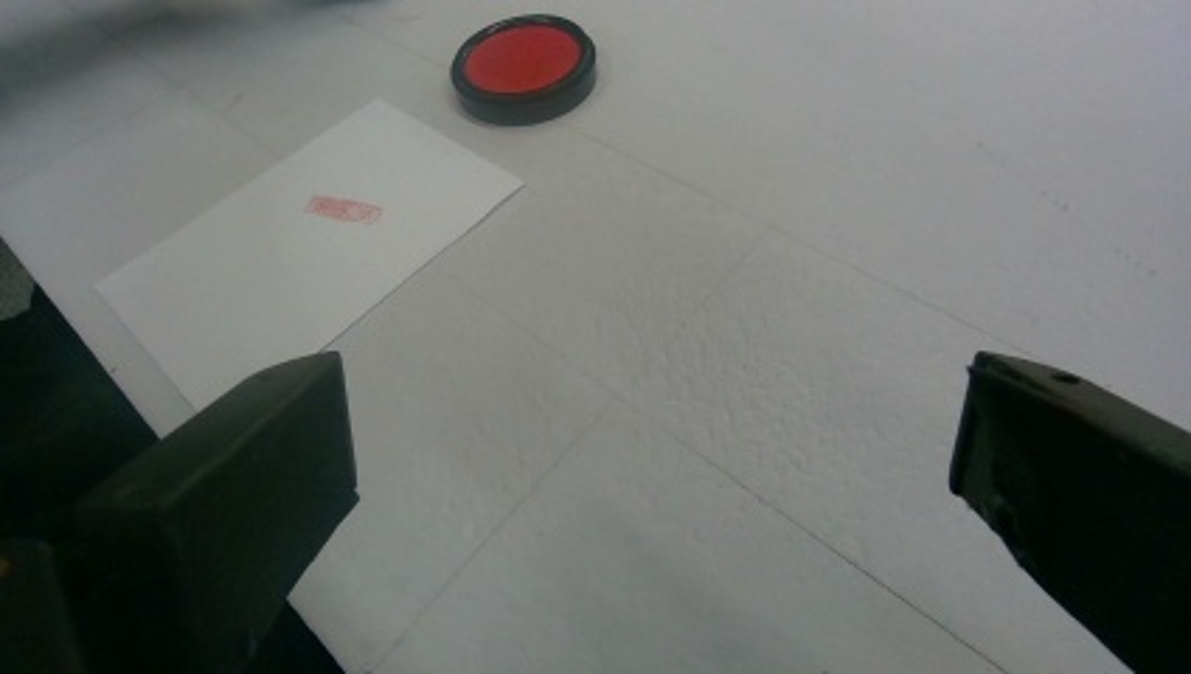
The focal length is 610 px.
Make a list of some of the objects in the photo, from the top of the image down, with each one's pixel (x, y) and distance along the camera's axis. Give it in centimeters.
1. red ink pad: [529, 68]; 28.1 cm
2. white paper sheet: [287, 262]; 24.4 cm

